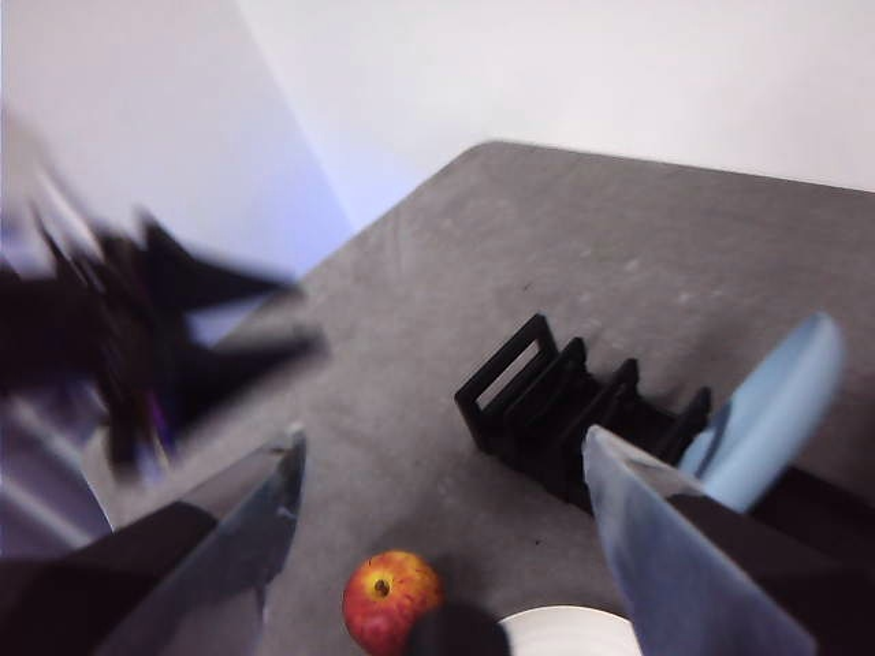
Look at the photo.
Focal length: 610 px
The side offset from the fingertips to the plate located at (574, 636) works out to 9 centimetres right.
The plate located at (574, 636) lies ahead of the gripper tips, along the gripper axis, by 20 centimetres.
